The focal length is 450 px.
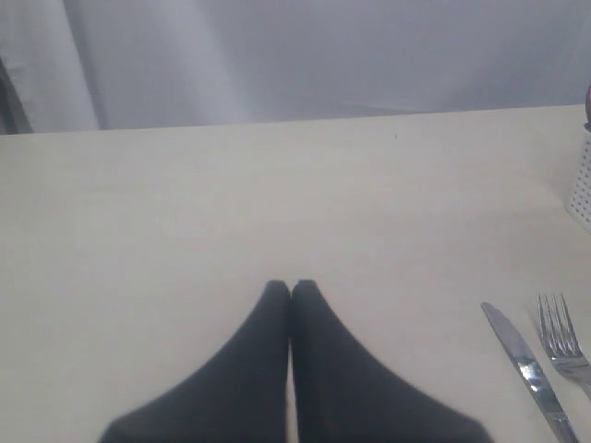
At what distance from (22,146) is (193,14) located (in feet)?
1.02

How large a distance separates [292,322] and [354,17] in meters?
0.73

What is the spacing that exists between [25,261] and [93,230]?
0.06 metres

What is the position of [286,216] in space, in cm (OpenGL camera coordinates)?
(-0.7, -1.6, -46.6)

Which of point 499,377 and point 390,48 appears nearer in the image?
point 499,377

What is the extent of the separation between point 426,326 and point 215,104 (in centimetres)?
56.5

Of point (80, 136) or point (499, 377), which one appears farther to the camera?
point (80, 136)

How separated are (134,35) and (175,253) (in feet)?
1.42

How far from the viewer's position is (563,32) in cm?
78.6

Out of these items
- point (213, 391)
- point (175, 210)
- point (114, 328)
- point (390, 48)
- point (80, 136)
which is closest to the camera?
point (213, 391)

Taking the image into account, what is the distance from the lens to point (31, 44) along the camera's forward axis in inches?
26.78

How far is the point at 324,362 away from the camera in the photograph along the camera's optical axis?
0.250 feet

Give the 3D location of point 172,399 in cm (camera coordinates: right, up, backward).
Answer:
(-1.7, -2.7, -6.3)

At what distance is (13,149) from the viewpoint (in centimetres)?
58.2

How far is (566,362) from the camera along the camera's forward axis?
319 mm

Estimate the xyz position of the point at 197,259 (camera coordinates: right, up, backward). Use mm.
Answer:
(-87, -53, -411)

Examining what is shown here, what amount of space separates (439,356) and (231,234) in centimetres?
21.5

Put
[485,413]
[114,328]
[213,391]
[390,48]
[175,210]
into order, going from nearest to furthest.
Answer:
[213,391]
[485,413]
[114,328]
[175,210]
[390,48]

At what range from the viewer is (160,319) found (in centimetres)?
35.3

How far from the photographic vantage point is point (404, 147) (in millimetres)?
592

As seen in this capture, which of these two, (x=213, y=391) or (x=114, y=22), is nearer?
(x=213, y=391)

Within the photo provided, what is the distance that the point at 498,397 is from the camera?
0.30 metres

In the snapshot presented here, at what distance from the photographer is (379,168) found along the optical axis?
547mm
